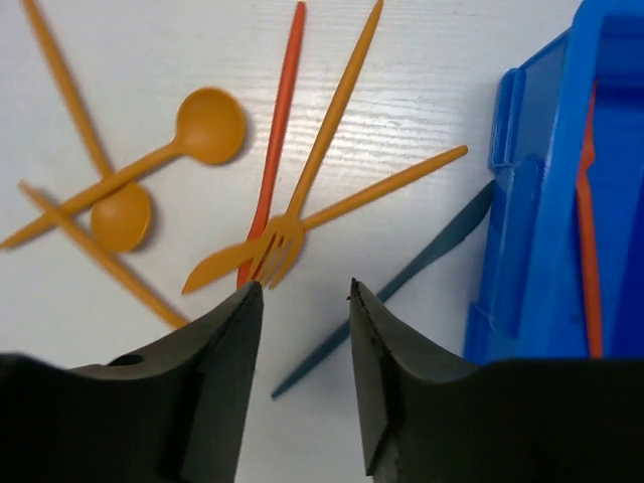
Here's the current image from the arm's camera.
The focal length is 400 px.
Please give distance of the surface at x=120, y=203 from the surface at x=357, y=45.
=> 167 millimetres.
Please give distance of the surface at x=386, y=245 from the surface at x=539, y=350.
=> 103 millimetres.
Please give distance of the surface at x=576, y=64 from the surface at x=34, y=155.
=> 288 millimetres.
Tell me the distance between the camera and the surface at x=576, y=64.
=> 142 millimetres.
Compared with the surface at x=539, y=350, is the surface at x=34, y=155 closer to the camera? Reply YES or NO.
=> NO.
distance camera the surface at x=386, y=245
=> 237 millimetres.
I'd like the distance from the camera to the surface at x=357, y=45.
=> 222 millimetres.
